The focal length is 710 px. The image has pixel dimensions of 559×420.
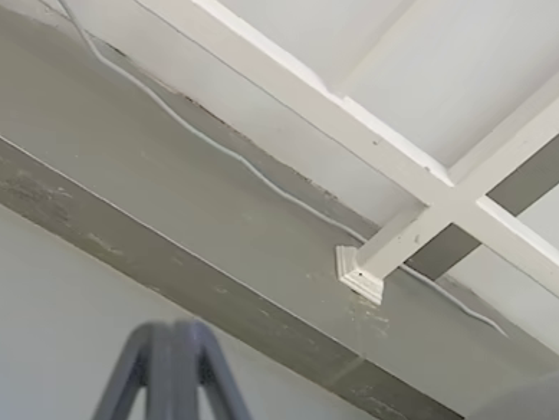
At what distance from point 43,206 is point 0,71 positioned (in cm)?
16.8

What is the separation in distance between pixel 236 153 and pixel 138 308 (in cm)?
28.4

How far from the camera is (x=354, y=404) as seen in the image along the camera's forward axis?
0.909 metres

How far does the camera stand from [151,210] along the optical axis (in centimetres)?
78.4

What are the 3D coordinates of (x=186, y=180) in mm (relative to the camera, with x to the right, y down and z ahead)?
(-117, -37, 876)

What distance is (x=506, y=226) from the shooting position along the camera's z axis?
36.52 inches

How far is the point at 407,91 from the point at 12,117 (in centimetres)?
59.8

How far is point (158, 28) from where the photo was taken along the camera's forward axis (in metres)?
1.033

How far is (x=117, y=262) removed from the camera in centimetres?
78.0

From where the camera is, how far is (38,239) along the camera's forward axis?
735mm

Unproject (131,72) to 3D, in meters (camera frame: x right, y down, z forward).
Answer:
(-0.203, -0.188, 0.969)

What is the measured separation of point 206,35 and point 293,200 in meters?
0.313

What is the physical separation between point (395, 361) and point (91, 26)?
63.1 cm

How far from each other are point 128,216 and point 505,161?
0.437 metres

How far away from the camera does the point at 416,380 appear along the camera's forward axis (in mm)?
914

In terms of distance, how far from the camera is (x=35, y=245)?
28.59 inches

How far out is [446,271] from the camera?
1.194 metres

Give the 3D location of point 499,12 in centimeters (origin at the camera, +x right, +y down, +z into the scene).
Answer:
(28.3, -25.8, 104.0)
